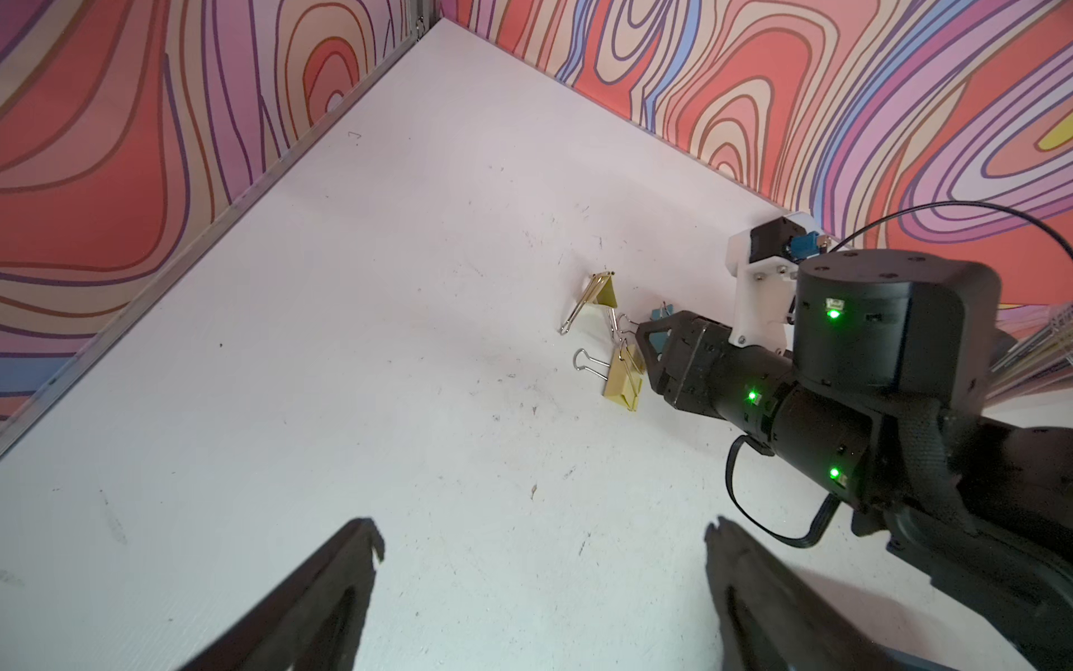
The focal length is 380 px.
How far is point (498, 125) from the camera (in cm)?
46.0
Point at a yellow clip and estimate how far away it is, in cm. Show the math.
Pixel: (627, 371)
Endpoints: (619, 403), (633, 345)
Apparent size = √((633 - 619)² + (403 - 345)²) = 60 px
Physical size ≈ 5.7 cm
Depth = focal length · physical size / apparent size = 380 · 5.7 / 60 = 36.1 cm
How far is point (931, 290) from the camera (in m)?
0.168
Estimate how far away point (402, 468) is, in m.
0.292
